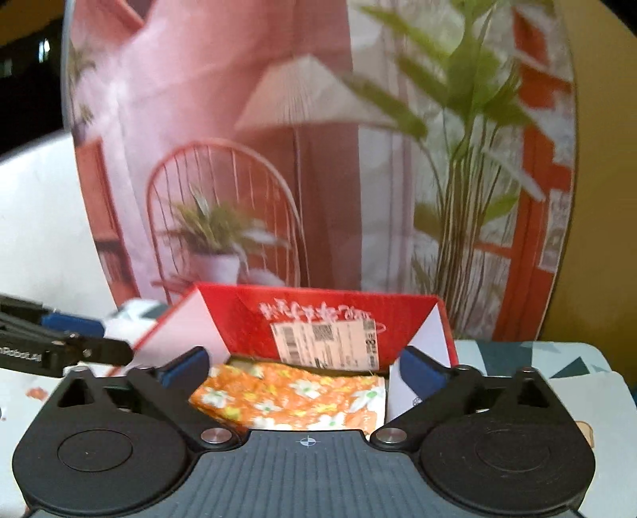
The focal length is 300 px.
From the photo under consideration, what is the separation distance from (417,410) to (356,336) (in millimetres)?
306

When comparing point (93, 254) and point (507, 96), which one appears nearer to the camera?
point (507, 96)

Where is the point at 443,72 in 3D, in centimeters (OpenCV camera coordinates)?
(22.7, -34.0, 36.4)

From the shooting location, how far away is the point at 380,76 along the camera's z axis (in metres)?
0.403

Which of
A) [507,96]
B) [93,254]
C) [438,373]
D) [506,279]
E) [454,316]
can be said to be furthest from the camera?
[93,254]

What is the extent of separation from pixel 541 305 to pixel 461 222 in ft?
0.831

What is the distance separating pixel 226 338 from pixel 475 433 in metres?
0.409

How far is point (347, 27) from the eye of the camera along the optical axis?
370 millimetres

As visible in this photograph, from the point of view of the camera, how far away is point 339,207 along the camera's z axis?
0.544 m

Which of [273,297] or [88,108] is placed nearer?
[273,297]

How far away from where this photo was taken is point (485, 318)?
52.1 cm

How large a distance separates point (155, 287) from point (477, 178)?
2.843 feet

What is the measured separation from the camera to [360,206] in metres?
0.529

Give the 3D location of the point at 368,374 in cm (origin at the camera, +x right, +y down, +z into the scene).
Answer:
(8.7, 13.3, 39.0)

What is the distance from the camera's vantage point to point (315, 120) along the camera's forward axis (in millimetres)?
476

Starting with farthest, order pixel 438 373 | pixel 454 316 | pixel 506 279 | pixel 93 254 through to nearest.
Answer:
pixel 93 254 > pixel 454 316 > pixel 506 279 > pixel 438 373

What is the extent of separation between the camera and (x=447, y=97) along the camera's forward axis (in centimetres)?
38.4

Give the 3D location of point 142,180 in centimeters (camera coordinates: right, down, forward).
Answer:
(-41.9, -25.2, 64.7)

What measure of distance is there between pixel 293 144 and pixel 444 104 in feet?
0.926

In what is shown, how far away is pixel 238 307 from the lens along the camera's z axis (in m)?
0.390

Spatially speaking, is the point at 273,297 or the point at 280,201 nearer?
the point at 273,297

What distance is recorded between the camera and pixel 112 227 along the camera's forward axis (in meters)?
0.763

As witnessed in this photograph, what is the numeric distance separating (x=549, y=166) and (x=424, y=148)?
0.784ft
